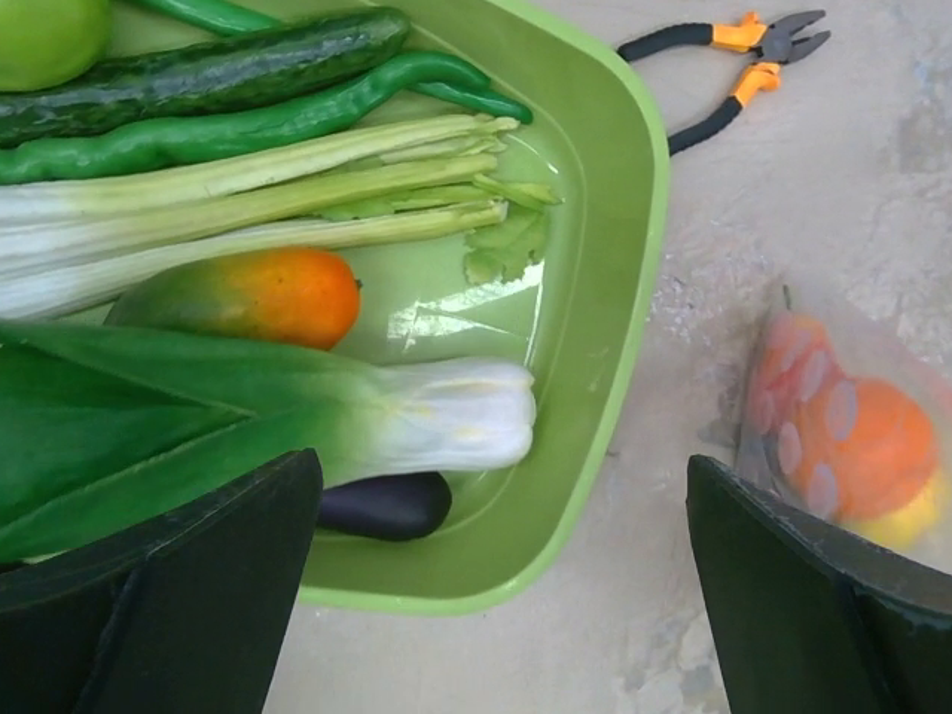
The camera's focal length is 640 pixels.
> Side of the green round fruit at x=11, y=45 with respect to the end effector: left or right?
left
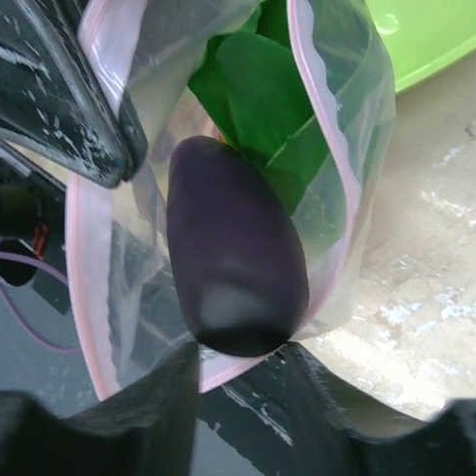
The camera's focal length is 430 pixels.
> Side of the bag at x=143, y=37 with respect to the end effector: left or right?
left
